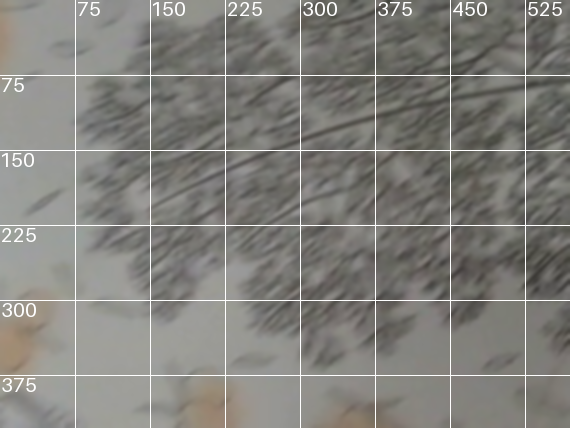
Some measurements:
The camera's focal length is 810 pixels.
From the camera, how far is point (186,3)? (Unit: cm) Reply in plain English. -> Along the camera's viewing axis, point (186,3) is 15.5 centimetres out.
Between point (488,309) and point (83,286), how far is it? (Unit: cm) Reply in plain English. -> The vector from point (83,286) to point (488,309) has a length of 8.1 centimetres.
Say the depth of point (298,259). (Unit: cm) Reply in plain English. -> As far as I can tell, point (298,259) is 15.3 centimetres from the camera.
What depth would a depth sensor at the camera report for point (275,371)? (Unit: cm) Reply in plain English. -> Along the camera's viewing axis, point (275,371) is 15.5 centimetres out.
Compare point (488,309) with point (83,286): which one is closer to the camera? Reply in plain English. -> Depth-wise, of point (488,309) and point (83,286), the nearer is point (488,309).
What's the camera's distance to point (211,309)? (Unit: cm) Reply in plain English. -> Point (211,309) lies at roughly 15.8 centimetres from the camera.
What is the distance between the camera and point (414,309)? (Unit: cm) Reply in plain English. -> Point (414,309) is at a depth of 14.7 centimetres.
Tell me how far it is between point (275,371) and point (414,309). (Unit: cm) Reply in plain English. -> The direct distance between point (275,371) and point (414,309) works out to 2.9 centimetres.
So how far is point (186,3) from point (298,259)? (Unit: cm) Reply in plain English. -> The estimated distance from point (298,259) to point (186,3) is 5.4 centimetres.
